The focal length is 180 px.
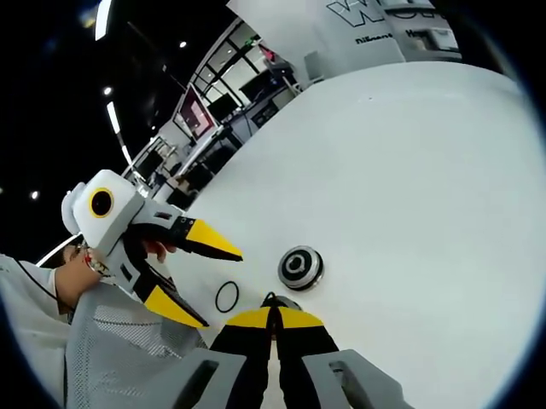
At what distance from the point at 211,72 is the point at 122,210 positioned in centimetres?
469.2

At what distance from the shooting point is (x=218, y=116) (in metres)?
2.297

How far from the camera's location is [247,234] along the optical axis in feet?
0.878

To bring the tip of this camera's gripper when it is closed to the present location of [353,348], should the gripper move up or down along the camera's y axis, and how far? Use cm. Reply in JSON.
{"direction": "down", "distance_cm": 3.4}

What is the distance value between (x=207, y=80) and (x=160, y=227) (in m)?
4.847

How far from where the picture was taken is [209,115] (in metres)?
0.590

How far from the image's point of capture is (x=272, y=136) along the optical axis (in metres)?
0.516

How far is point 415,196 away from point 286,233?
6.17 inches

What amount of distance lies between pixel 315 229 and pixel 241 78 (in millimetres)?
4197

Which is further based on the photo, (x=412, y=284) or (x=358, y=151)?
(x=358, y=151)

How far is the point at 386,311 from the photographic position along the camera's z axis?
0.341 ft

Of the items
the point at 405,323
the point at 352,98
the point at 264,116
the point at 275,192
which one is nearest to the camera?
the point at 405,323

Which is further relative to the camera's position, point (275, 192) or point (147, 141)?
point (147, 141)

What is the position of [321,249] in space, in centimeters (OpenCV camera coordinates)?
(4.7, 3.0, 17.8)

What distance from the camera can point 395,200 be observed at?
155 mm

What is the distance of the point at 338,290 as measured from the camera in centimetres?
14.0

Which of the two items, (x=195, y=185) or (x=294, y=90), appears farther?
(x=195, y=185)

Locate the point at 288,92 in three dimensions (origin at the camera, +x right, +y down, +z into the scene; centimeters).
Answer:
(19.4, -176.5, 203.9)

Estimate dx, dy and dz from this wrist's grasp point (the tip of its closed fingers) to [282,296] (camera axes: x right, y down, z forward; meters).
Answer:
(0.003, 0.008, 0.026)

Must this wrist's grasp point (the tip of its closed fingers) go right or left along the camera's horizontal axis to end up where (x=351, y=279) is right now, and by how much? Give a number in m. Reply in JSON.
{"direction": "right", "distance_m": 0.061}

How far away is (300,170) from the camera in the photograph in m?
0.294

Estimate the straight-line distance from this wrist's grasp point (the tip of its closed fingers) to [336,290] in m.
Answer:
0.052

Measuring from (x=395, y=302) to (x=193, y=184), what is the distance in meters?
3.870

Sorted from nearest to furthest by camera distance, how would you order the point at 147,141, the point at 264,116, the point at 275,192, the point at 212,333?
the point at 212,333
the point at 275,192
the point at 264,116
the point at 147,141

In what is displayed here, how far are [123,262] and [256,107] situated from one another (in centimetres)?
224.9

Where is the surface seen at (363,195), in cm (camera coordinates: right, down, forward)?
(10.1, -2.7, 18.5)

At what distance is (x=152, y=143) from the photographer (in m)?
4.030
